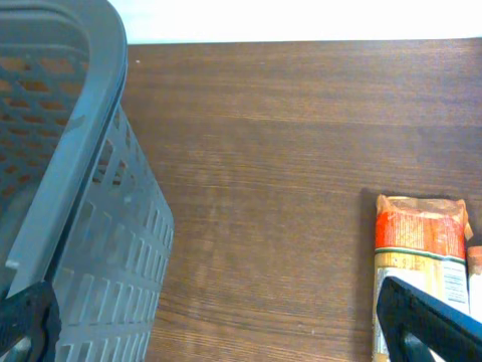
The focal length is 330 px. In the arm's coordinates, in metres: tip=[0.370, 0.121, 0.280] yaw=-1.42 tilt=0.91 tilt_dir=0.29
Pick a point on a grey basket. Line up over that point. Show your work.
Grey basket: pixel (21, 59)
Where the gripper would land: (264, 325)
Offset right in the image ≈ -0.158 m
Offset up in the image ≈ 0.172 m
Image right, in the arm's axes = (cos(yaw), sin(yaw)) = (cos(-1.42), sin(-1.42)) = (0.150, -0.989)
Image up, in the arm's axes = (-sin(yaw), cos(yaw)) = (0.989, 0.150)
Move = offset right · image right + offset up · image up = -0.158 · (0.150, -0.989) + 0.172 · (0.989, 0.150) = (0.146, 0.182) m
Goal = tip + move = (0.370, 0.121) + (0.146, 0.182) = (0.516, 0.303) m
Distance to move = √(0.146² + 0.182²) = 0.233 m
Lined up before the move (within 0.02 m)? 0.233 ≥ 0.02, so no
